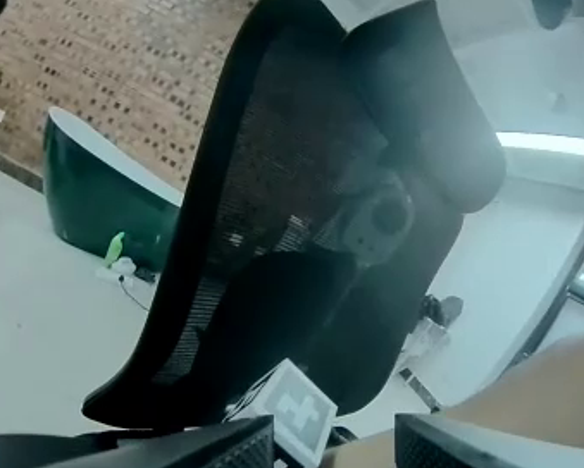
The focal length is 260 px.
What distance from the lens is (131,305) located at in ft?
4.176

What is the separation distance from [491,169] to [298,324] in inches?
16.05

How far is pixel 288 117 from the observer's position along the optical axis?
28.0cm

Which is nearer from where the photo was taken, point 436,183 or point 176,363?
point 176,363

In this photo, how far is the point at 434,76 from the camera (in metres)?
0.322

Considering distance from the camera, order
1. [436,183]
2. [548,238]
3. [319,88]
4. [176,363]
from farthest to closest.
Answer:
[548,238] → [436,183] → [319,88] → [176,363]

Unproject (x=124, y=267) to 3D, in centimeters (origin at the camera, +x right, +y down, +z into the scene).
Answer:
(-102.9, 16.5, 150.5)

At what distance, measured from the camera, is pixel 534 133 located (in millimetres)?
1576

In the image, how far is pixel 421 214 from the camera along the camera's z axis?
39.9 centimetres

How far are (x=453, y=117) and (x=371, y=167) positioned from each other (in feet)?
0.551

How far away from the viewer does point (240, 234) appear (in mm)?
269

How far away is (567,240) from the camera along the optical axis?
67.36 inches

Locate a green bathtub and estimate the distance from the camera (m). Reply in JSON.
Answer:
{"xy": [102, 193], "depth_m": 1.401}

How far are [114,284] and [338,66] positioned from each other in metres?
1.551

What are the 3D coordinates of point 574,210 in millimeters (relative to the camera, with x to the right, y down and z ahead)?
(2777, -421, 1761)

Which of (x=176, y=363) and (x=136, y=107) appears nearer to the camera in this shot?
(x=176, y=363)

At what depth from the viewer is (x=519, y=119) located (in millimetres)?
2015

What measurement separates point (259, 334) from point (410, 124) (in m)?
0.350
